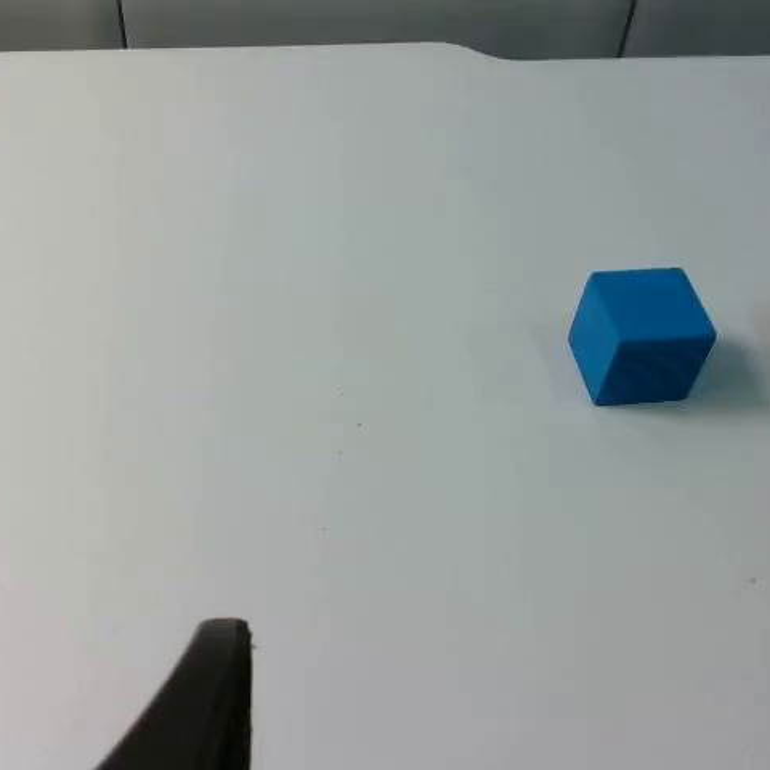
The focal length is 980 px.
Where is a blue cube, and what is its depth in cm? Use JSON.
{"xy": [640, 332], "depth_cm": 48.6}
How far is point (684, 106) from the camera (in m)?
0.707
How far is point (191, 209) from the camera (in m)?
0.630
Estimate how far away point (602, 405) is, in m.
0.520
